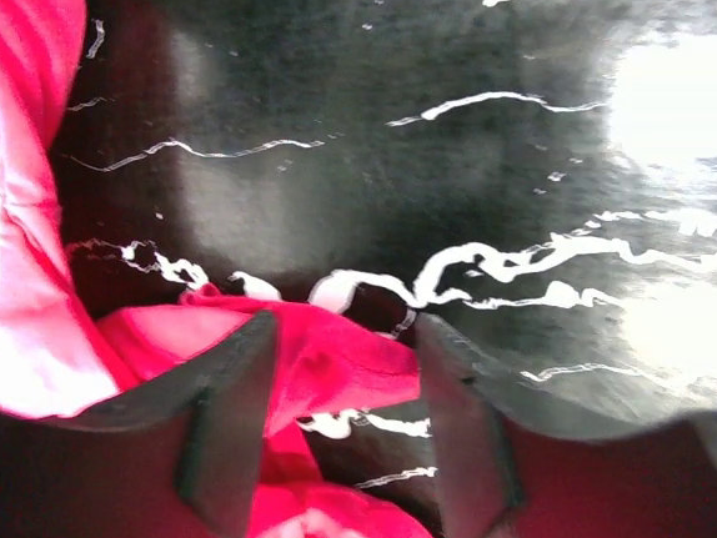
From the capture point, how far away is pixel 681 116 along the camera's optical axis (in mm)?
114

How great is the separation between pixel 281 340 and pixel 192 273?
0.181 feet

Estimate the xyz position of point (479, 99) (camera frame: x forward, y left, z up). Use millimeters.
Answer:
(128, -32, 45)

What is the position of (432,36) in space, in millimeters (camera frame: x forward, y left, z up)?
(128, -20, 62)

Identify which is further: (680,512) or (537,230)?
(537,230)

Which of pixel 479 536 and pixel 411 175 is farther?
pixel 411 175

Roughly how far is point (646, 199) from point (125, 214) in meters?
0.17

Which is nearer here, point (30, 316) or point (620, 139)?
point (620, 139)

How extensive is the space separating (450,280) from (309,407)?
57 mm

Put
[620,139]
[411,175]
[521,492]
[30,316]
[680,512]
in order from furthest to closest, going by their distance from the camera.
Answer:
[30,316], [411,175], [620,139], [521,492], [680,512]

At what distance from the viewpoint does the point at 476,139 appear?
0.431 ft

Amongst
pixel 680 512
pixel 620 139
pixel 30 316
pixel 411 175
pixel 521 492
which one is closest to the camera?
pixel 680 512

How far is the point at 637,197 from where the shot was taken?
0.400 feet

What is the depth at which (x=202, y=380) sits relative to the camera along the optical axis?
9.0cm

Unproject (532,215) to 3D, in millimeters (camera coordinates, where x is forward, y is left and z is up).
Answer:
(132, -47, 15)

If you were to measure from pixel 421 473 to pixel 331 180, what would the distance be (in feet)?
0.34

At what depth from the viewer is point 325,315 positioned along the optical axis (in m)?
0.16

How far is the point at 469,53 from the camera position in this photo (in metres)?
0.13

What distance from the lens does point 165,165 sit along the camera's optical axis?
0.557 ft

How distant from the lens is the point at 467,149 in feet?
0.44

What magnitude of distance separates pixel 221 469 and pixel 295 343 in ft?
0.20

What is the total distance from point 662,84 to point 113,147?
17.3cm

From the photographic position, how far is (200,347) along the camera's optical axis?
0.559ft
